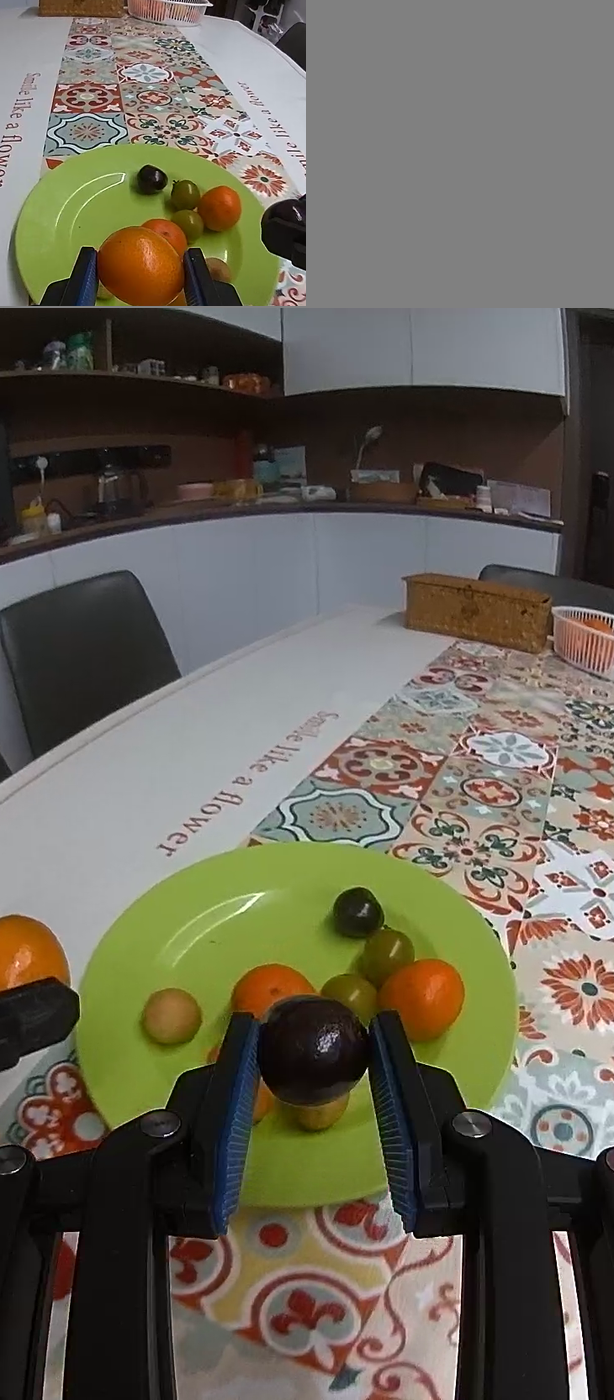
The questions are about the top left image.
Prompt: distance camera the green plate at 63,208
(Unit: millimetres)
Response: 257 mm

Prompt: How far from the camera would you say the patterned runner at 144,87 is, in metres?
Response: 0.494 m

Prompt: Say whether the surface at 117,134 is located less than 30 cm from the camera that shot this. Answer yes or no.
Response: No

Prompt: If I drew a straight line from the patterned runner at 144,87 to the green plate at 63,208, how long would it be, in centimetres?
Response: 28.9 cm

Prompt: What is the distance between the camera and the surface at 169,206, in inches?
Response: 11.3 in

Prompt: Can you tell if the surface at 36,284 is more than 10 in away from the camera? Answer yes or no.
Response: No

